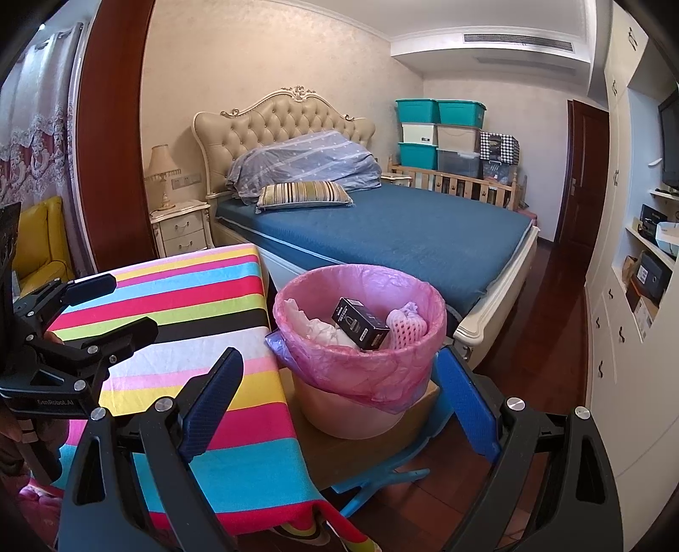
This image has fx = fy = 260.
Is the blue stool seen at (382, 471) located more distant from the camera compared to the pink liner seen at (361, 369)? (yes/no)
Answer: yes
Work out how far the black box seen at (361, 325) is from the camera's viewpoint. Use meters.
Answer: 0.370 meters
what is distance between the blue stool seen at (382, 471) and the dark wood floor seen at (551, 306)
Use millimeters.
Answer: 2003 millimeters
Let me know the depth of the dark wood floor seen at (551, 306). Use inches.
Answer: 64.4 inches
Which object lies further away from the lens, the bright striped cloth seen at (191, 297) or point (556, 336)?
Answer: point (556, 336)
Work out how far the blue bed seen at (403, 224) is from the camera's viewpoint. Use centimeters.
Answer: 118.9 centimeters
